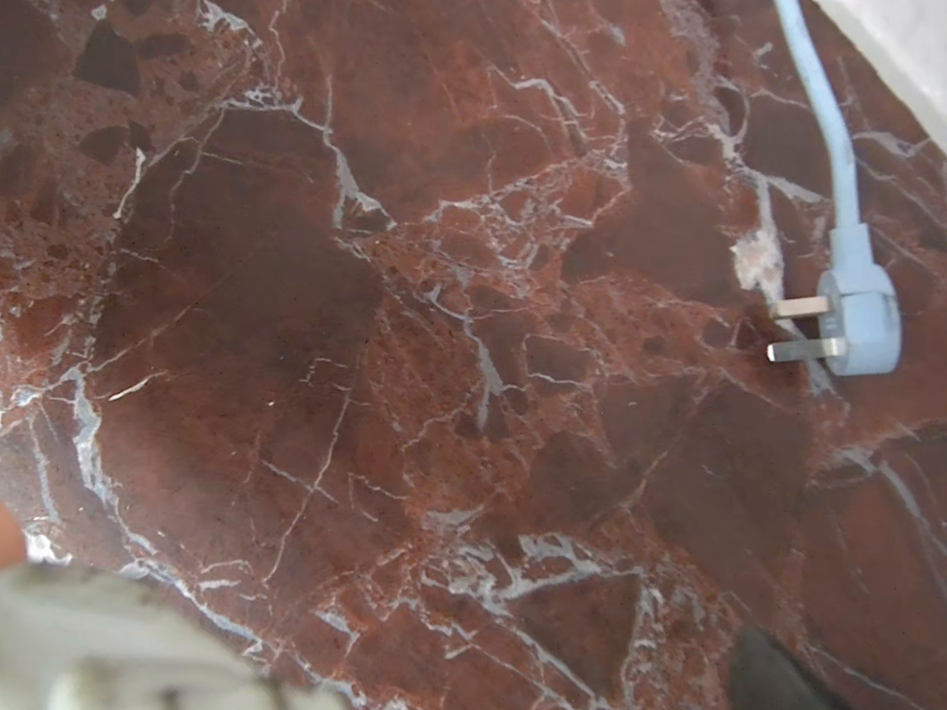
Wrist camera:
The TCP must translate sideways to align with the plug at x=855, y=303, by fourteen centimetres right.
Moving straight along its axis, the tool tip reaches the level of the plug at x=855, y=303 after eleven centimetres.
In end-effector coordinates, the vertical delta from the gripper's pointing axis to the plug at x=855, y=303 is one centimetre up.
